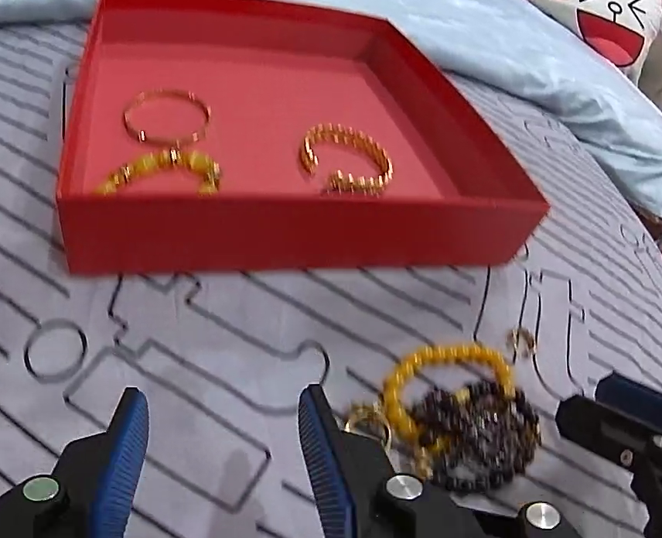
Question: Is the distance from the camera to pixel column 141, row 155 smaller than the distance from the camera to pixel column 151, row 17?
Answer: Yes

Question: Measure how far pixel column 151, row 17 and pixel column 377, row 339 are from each other. A rough figure will do.
Answer: About 0.29 m

Question: Please determine whether pixel column 232, row 318 is closer to the camera than pixel column 360, row 168.
Answer: Yes

Question: For this image, determine the depth of pixel column 377, row 339. A rough figure will do.
Answer: About 0.21 m

Question: how far between pixel column 141, row 155 and pixel column 360, row 168
A rough figure will do.
Answer: About 0.13 m

Question: Estimate the distance from the camera to pixel column 71, row 303. A rough figure will do.
Answer: About 0.17 m

Question: Is pixel column 117, row 282 more distant from the camera than 0.3 m?
Answer: No

